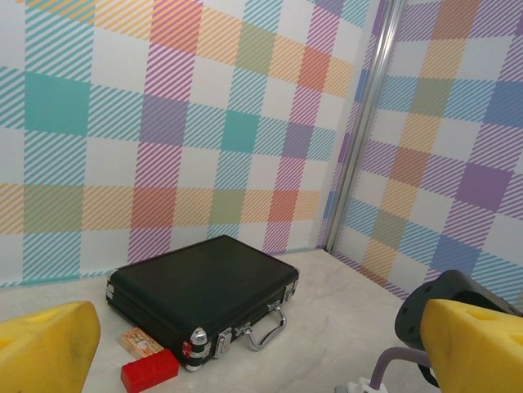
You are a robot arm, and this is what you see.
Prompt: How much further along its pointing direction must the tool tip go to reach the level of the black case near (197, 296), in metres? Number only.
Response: 0.301

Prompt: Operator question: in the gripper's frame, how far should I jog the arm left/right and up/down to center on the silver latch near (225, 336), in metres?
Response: 0.043 left / 0.294 down

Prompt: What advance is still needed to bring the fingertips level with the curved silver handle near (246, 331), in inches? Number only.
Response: 11.1

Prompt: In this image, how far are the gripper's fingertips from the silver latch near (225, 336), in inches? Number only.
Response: 15.2

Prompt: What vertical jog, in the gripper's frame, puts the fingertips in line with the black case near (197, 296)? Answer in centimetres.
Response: 27.4 down

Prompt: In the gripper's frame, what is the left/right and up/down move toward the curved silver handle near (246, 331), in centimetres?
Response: 1.6 left / 32.4 down

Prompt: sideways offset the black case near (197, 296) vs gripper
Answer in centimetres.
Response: 9.0 left

